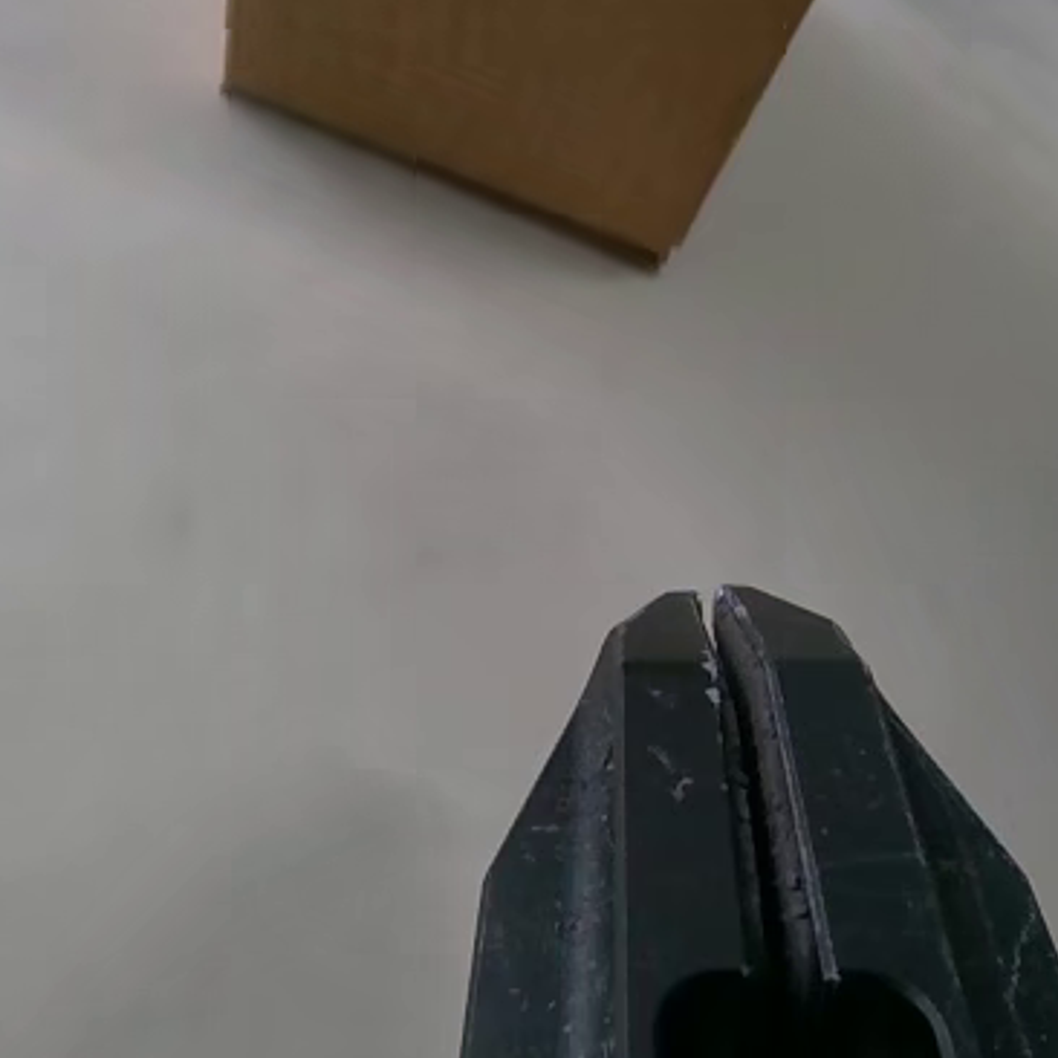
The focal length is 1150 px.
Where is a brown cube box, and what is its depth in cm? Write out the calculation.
Location: (553, 24)
Endpoints: (229, 50), (781, 50)
Size in pixels = 781 - 229 = 552 px
Real size ≈ 7.3 cm
Distance = focal length · real size / size in pixels = 1150 · 7.3 / 552 = 15.2 cm
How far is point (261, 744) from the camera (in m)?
0.11
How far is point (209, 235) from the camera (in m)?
0.14
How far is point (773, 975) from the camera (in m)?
0.06
